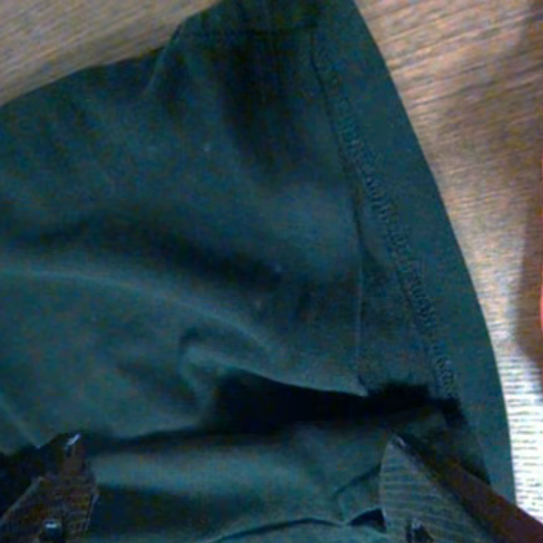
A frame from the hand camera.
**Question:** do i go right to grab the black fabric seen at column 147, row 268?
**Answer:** No.

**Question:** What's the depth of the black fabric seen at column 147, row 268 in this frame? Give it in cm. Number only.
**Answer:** 19.7

